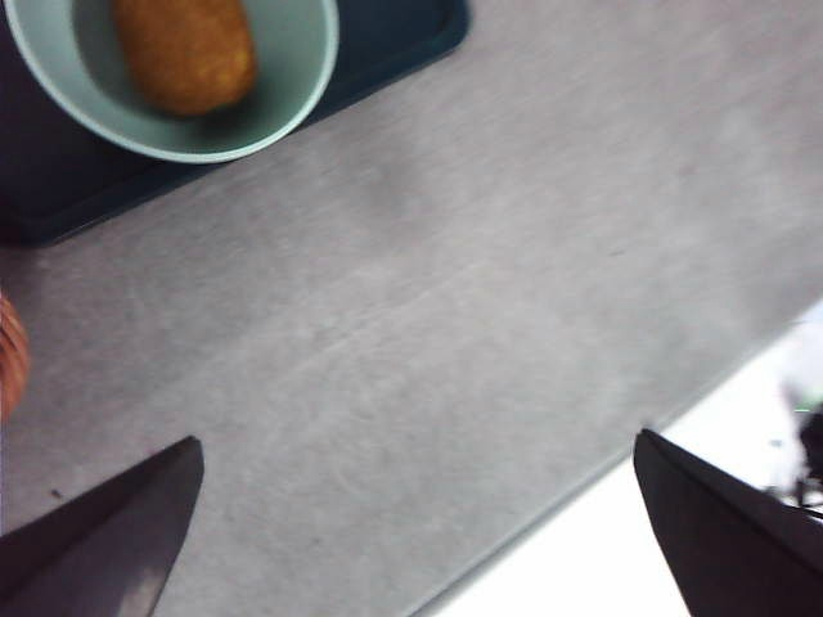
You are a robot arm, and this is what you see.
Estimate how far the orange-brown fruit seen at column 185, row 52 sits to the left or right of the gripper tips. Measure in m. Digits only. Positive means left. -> 0.099
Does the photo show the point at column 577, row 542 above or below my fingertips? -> below
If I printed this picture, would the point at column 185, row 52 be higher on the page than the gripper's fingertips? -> yes
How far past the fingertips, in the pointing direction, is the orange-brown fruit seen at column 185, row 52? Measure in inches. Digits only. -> 6.3
